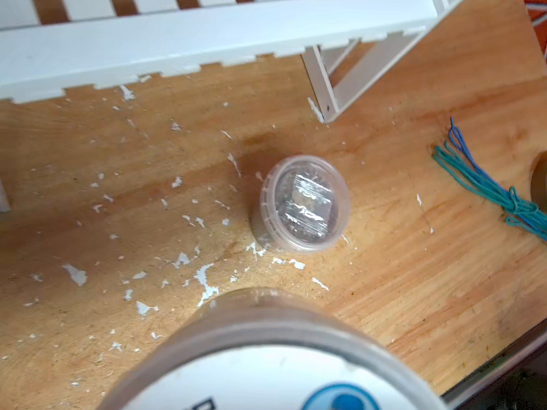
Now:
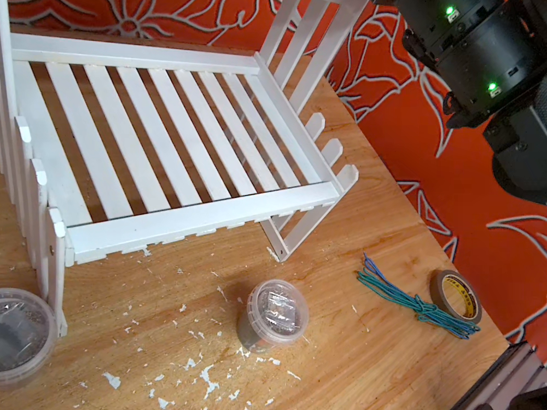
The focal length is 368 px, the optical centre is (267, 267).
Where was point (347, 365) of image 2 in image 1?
[394, 276]
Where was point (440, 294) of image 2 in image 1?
[546, 188]
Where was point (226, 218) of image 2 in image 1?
[221, 45]
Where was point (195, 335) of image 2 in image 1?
[191, 222]
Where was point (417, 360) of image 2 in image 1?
[489, 275]
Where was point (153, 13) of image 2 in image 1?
out of view
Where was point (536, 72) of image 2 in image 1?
moved
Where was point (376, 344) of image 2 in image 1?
[439, 251]
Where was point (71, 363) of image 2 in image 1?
[19, 249]
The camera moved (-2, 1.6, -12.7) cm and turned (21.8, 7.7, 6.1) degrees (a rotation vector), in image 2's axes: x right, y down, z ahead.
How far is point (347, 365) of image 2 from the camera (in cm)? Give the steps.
In image 1: (394, 276)
Lens distortion: small, but non-square pixels can throw off triangulation
Depth ≈ 48.3 cm
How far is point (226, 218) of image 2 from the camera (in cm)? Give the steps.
In image 1: (221, 45)
Lens distortion: small, but non-square pixels can throw off triangulation
Depth ≈ 32.2 cm
